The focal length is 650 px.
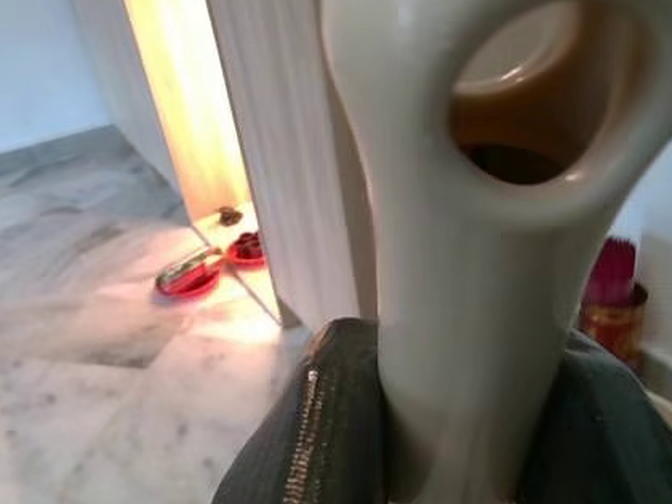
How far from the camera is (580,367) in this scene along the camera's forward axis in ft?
0.253

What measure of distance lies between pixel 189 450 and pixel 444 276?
46.59 inches

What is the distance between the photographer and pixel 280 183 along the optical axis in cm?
110.9

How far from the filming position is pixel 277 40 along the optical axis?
3.033 ft

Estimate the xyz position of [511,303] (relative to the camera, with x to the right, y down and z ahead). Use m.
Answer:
(0.017, 0.005, 0.062)

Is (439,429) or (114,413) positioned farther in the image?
(114,413)

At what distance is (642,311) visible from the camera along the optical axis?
0.962m

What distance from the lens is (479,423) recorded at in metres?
0.072

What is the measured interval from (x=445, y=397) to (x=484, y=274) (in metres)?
0.017

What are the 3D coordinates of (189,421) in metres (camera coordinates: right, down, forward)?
(-0.269, 0.316, 1.224)

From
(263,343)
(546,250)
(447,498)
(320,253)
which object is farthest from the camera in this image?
(263,343)

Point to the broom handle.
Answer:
(485,237)

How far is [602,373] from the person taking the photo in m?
0.076

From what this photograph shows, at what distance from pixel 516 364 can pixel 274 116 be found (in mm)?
987

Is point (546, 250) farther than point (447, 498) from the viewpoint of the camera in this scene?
No

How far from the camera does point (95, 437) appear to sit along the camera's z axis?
122.6 centimetres

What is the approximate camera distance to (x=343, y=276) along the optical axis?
1001 millimetres
